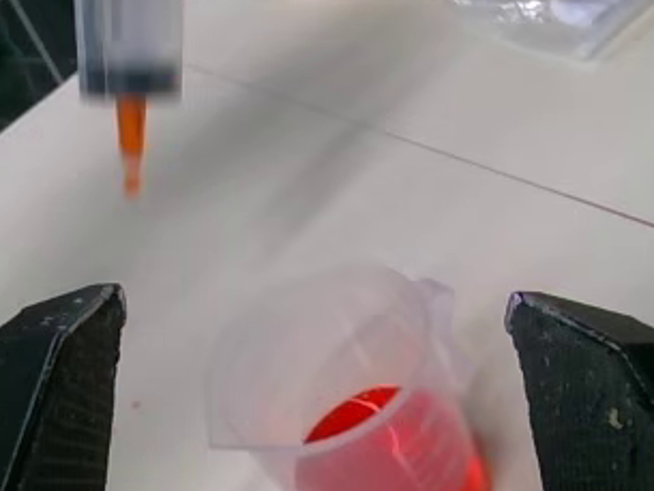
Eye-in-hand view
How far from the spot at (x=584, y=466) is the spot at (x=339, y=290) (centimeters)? 21.2 centimeters or so.
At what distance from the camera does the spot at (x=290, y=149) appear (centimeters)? The camera is 52.4 centimeters from the spot at (x=290, y=149).
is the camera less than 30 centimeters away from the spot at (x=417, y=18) No
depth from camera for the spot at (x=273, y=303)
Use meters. It's roughly 0.291 meters from the lens.
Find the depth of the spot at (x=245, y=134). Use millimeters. Roughly 558 millimeters from the viewpoint.
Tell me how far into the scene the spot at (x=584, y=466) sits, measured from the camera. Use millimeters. Depth: 84 millimeters.
